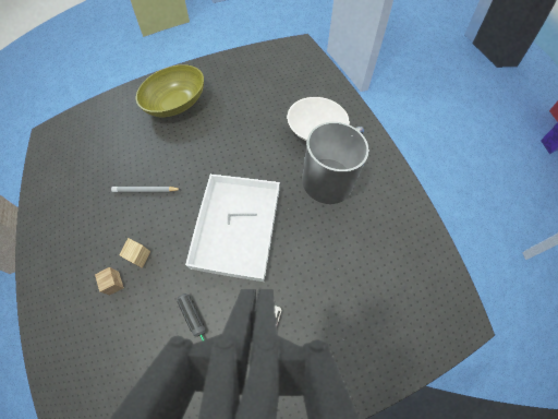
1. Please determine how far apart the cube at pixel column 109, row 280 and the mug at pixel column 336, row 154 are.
My estimate is 42.1 cm.
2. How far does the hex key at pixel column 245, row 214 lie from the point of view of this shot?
The camera is 44.8 cm from the hex key at pixel column 245, row 214.
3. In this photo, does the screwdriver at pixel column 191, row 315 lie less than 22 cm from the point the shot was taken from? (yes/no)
no
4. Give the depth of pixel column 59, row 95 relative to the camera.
Roughly 175.6 cm.
